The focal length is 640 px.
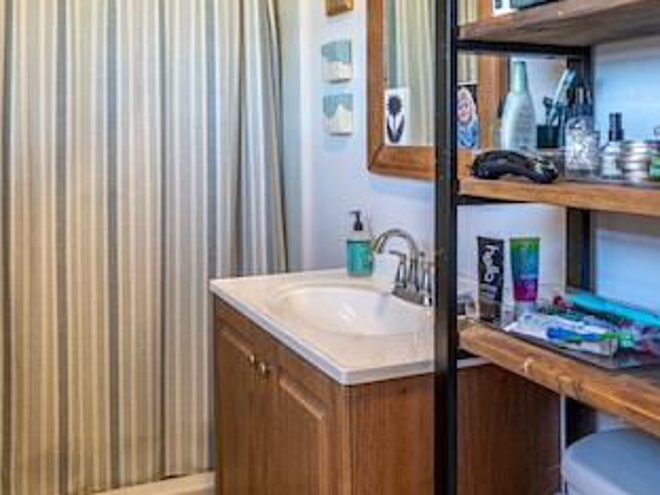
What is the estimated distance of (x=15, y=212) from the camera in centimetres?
197

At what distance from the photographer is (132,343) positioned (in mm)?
2224

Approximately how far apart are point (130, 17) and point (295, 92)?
0.67 meters

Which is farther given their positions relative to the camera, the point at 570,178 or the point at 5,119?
the point at 5,119

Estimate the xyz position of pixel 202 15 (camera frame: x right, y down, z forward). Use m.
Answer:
(-0.45, -0.82, 2.15)

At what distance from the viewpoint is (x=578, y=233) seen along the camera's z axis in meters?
1.30

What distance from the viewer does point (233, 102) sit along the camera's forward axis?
225 centimetres

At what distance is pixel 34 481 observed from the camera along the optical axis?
2156 millimetres

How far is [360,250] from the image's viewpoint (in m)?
1.91

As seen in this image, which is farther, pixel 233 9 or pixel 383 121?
pixel 233 9

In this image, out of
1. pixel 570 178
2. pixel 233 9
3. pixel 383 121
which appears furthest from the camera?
pixel 233 9

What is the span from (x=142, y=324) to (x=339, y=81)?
108 centimetres

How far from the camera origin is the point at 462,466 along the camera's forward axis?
1.27 m

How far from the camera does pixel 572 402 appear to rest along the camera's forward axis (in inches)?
53.5

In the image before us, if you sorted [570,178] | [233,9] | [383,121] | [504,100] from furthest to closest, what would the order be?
[233,9]
[383,121]
[504,100]
[570,178]

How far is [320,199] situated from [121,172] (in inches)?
27.8

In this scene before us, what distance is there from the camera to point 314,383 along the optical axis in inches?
49.5

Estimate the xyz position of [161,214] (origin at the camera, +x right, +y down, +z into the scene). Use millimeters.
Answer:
(-596, -117, 2195)

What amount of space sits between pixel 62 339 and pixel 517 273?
154 cm

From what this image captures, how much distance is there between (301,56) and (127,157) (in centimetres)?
74

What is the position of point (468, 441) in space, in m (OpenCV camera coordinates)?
(0.24, 0.35, 1.27)

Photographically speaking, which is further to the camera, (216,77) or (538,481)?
(216,77)

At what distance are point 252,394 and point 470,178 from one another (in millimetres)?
751
